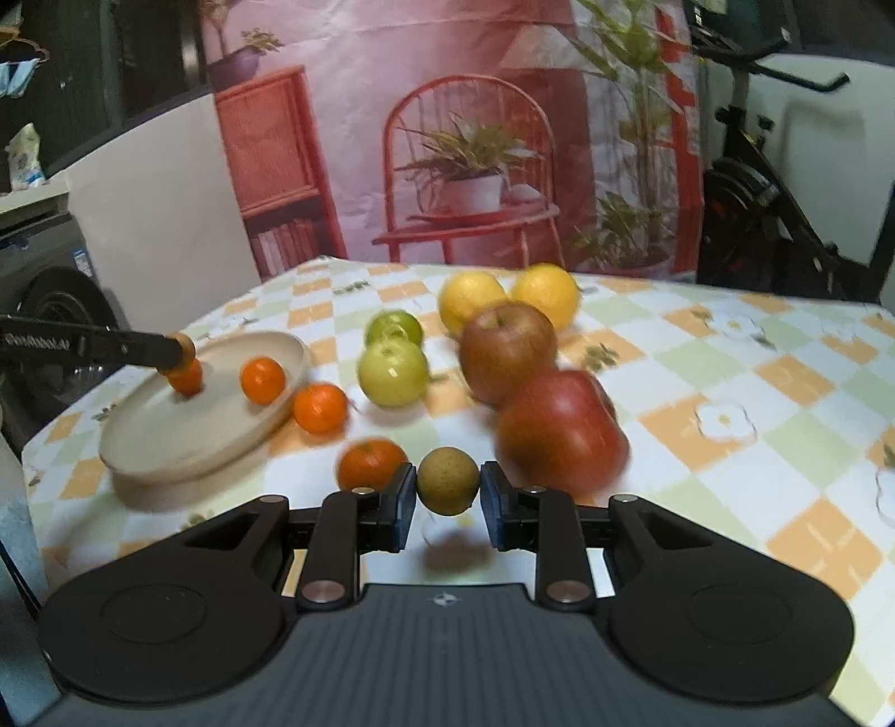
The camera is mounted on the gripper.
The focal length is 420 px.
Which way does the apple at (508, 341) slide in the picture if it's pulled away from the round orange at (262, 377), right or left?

right

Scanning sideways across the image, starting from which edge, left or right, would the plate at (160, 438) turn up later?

right

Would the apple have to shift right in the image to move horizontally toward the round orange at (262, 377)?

no

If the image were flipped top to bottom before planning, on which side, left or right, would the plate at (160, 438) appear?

left

